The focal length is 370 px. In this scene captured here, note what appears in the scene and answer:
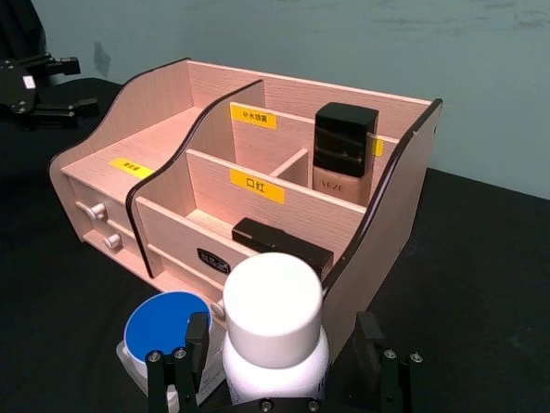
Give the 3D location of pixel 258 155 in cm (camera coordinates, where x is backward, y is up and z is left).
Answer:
(-33.9, 4.7, 1.6)

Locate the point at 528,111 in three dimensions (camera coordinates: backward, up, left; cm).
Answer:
(-38.2, 9.8, -26.2)

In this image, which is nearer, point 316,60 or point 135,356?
point 135,356

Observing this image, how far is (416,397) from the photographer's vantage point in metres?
0.119

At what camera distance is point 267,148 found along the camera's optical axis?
0.327m

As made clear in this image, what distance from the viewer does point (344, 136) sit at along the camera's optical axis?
24.1 cm

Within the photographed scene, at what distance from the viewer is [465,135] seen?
43.1 cm

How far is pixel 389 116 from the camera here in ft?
0.987

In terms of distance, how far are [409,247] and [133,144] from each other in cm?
28.6

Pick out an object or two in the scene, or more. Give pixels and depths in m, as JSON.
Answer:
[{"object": "black-capped square bottle", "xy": [346, 160], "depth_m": 0.250}, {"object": "yellow label", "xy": [257, 185], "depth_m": 0.267}]

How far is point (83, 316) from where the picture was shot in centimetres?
29.4

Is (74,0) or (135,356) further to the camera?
(74,0)

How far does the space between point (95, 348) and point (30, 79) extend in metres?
0.283

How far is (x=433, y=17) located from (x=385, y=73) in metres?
0.079

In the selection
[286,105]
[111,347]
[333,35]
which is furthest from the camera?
[333,35]

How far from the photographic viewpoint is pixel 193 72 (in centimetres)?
40.9

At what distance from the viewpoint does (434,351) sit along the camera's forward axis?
0.262 meters

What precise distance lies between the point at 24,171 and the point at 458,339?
55.2 centimetres
